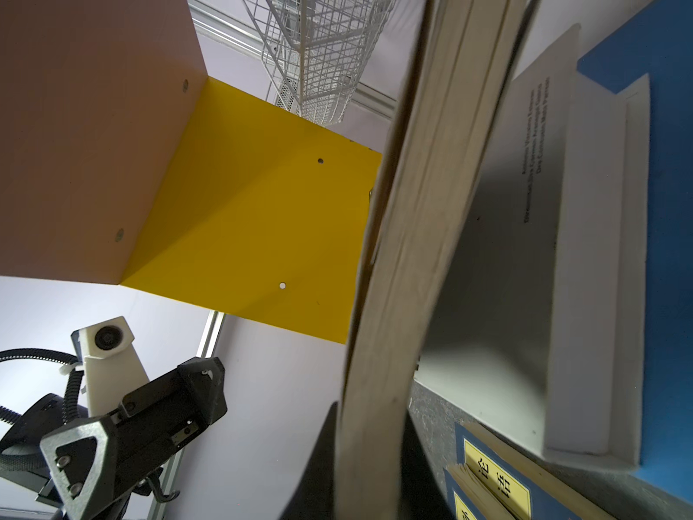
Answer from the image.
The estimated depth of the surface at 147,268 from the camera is 10 inches.
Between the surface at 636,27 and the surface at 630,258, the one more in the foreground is the surface at 630,258.
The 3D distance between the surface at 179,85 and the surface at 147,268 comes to 6 inches.
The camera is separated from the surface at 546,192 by 4 inches.
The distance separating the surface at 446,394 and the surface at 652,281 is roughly 4 inches.
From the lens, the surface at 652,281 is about 4 inches away.
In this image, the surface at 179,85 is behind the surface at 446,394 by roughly 4 inches.
